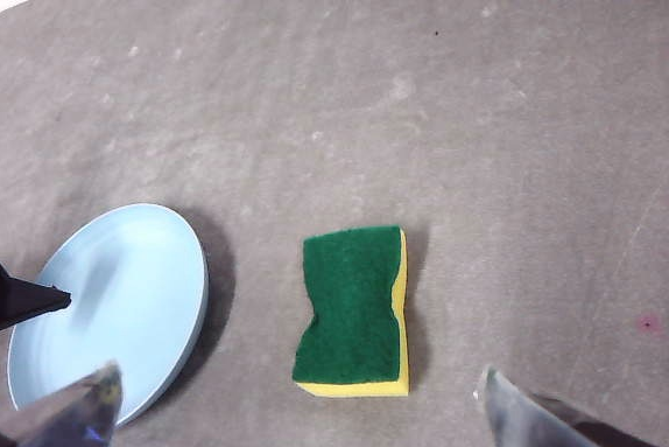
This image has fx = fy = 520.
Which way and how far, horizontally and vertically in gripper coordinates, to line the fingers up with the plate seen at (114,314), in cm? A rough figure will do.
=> 16 centimeters left and 11 centimeters down
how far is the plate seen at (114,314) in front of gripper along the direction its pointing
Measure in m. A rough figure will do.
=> Roughly 0.28 meters
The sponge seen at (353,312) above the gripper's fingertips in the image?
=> Yes
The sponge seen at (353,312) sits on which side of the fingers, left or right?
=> Right
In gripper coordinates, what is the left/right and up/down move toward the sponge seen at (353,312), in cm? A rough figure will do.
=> 3 centimeters right and 6 centimeters down
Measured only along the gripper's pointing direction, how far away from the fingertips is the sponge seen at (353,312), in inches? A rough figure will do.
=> Roughly 7 inches
